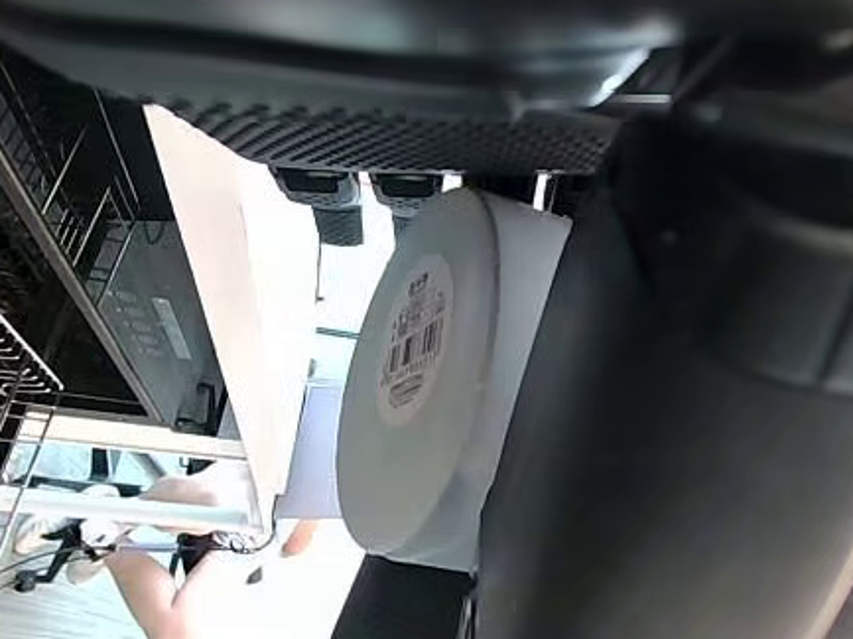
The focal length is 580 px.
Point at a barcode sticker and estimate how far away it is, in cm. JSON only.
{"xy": [422, 306], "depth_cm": 10.6}
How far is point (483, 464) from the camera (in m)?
0.085
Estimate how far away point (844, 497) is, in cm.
4.9
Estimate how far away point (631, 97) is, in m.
0.055
